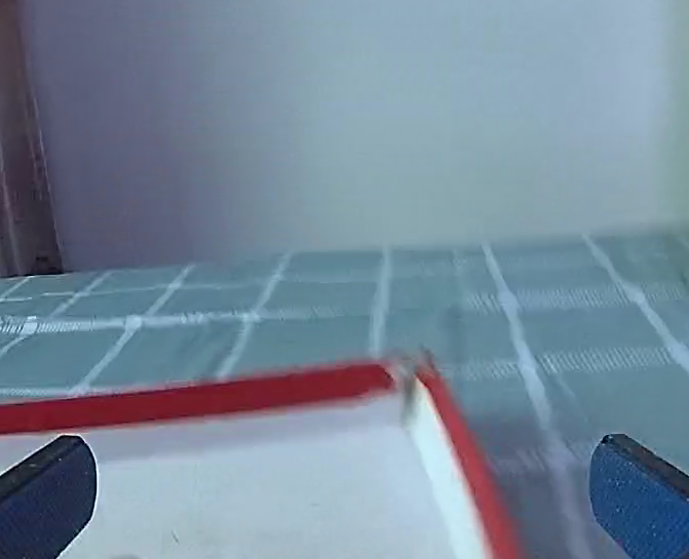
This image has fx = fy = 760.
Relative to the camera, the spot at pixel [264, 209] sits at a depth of 130 cm.
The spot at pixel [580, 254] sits 63 cm from the camera.
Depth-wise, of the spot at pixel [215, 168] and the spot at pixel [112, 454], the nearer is the spot at pixel [112, 454].
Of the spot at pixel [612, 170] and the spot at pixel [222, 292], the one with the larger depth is the spot at pixel [612, 170].
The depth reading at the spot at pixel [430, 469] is 33 cm.
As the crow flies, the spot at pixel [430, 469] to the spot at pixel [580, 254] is 36 cm.
